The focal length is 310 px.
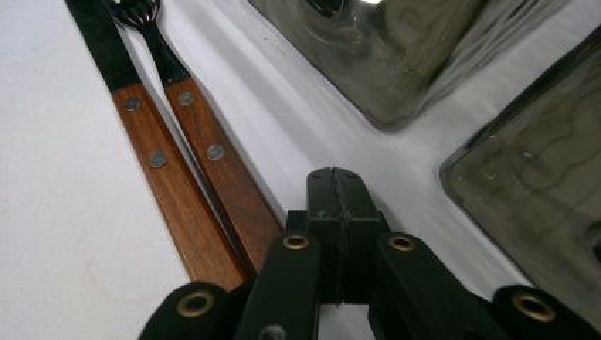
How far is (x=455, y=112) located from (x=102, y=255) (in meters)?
0.14

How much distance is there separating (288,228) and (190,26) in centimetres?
11.1

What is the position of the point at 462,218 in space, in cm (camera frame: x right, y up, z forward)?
(5.9, -1.8, 11.2)

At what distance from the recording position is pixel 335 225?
74 mm

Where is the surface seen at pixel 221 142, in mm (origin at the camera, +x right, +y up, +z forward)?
(-28, 10, 110)

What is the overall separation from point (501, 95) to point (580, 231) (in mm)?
75

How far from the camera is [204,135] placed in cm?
11.1

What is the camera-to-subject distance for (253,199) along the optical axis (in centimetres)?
10.2

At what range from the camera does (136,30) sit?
5.53 inches

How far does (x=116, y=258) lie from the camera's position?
0.342 ft

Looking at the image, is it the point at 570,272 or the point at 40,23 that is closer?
the point at 570,272

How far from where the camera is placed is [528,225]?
0.294ft

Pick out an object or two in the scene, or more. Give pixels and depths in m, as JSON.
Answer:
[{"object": "fork handle", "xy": [226, 191], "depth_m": 0.103}]

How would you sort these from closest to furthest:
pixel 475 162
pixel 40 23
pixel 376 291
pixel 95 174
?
pixel 376 291
pixel 475 162
pixel 95 174
pixel 40 23

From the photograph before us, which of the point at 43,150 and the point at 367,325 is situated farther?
the point at 43,150

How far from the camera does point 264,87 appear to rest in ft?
0.43

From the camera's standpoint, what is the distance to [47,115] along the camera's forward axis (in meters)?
0.12

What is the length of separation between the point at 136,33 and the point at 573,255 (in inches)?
7.15
